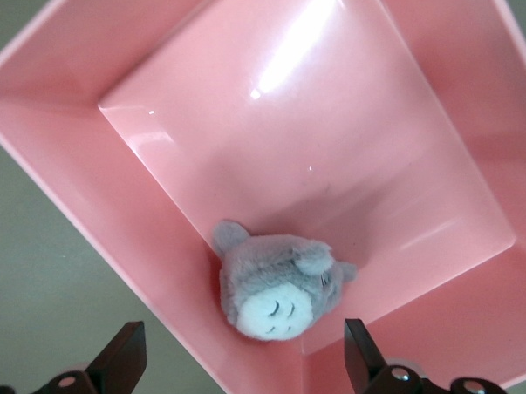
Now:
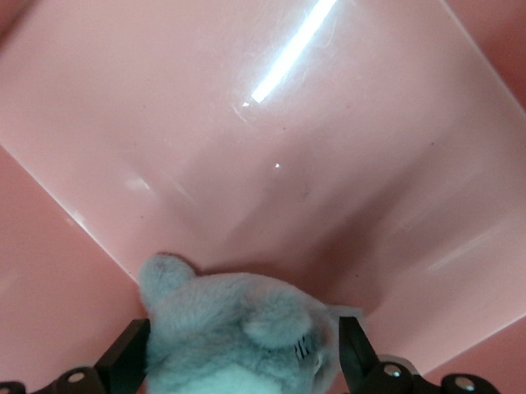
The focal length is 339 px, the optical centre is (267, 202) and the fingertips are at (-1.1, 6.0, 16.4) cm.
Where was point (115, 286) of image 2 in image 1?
[193, 240]
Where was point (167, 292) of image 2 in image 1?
[236, 243]
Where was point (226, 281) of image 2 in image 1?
[280, 238]
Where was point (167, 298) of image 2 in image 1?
[240, 246]
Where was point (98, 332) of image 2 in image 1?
[190, 266]
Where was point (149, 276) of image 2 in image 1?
[222, 234]
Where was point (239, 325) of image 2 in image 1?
[292, 262]
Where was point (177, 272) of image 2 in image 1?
[241, 232]
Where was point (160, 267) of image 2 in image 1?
[230, 228]
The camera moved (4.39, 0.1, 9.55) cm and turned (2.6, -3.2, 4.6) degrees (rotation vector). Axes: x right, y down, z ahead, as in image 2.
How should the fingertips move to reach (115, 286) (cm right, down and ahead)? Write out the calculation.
In image 1: (193, 240)
Lens distortion: small
Without the rotation = (193, 240) rotated by (-2.6, 3.2, -4.6) degrees = (216, 260)
Parallax in x = 216 - 115 = 101 px
Pixels from centre = 216 - 267 = -51 px
Depth = (focal length * move right - pixels from centre * move ahead) / parallax = (339 * 4.39 - (-51) * 9.55) / 101 = (1488.21 - (-487.05)) / 101 = 1975.26 / 101 = 19.6 cm
Right of the camera = (x - centre x) * depth / focal length = (115 - 267) * 19.6 / 339 = -8.8 cm
Down from the camera = (y - centre y) * depth / focal length = (286 - 202) * 19.6 / 339 = 4.9 cm
From the fingertips = (right, down, depth) - fingertips = (-8.8, 4.9, 19.6) - (-1.1, 6.0, 16.4) = (-7.7, -1.1, 3.2) cm
Between the fingers? no
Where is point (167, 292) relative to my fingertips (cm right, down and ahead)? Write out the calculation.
In image 1: (236, 243)
Lens distortion: small
Without the rotation = (236, 243) rotated by (-2.6, 3.2, -4.6) degrees = (259, 260)
Parallax in x = 259 - 167 = 92 px
Pixels from centre = 259 - 267 = -8 px
Depth = (focal length * move right - pixels from centre * move ahead) / parallax = (339 * 4.39 - (-8) * 9.55) / 92 = (1488.21 - (-76.4)) / 92 = 1564.61 / 92 = 17.0 cm
Right of the camera = (x - centre x) * depth / focal length = (167 - 267) * 17.0 / 339 = -5.0 cm
Down from the camera = (y - centre y) * depth / focal length = (292 - 202) * 17.0 / 339 = 4.5 cm
From the fingertips = (right, down, depth) - fingertips = (-5.0, 4.5, 17.0) - (-1.1, 6.0, 16.4) = (-3.9, -1.5, 0.6) cm
Between the fingers? maybe
